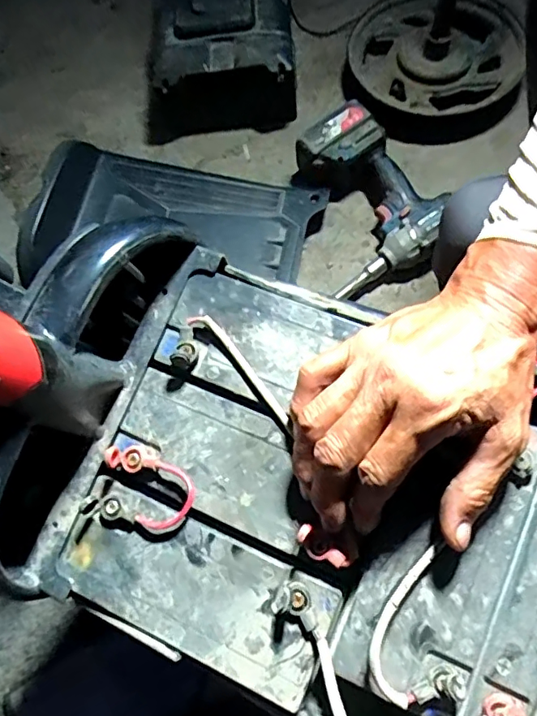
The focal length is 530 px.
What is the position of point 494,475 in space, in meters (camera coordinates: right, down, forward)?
(0.120, 0.062, 0.280)

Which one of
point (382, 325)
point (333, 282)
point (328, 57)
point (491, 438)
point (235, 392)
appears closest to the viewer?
point (491, 438)

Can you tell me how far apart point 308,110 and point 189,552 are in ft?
2.391

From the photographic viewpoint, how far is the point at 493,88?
0.773 meters

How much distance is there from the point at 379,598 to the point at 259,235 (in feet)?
1.737

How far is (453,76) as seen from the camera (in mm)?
791

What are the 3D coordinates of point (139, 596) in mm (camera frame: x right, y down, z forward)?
(-81, 149, 331)

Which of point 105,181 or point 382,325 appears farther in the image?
point 105,181

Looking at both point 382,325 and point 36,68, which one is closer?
point 382,325

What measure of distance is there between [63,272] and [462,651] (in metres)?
0.310

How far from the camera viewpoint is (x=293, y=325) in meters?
0.350

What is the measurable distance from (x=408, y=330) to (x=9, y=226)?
70.2 cm

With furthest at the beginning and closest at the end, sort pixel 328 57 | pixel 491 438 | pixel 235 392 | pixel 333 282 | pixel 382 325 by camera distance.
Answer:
pixel 328 57
pixel 333 282
pixel 235 392
pixel 382 325
pixel 491 438

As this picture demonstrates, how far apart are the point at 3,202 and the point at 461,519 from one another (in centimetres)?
79.4

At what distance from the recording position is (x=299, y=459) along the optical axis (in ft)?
1.003

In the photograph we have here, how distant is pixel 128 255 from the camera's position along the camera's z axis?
0.312 m

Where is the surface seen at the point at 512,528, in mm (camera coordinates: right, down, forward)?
(139, 97, 301)

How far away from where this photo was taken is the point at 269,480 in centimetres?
33.3

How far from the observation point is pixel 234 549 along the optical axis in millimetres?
325

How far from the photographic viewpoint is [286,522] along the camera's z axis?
32.5 cm

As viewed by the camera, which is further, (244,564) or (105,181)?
(105,181)

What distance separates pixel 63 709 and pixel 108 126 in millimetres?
823

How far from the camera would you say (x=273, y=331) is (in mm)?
351
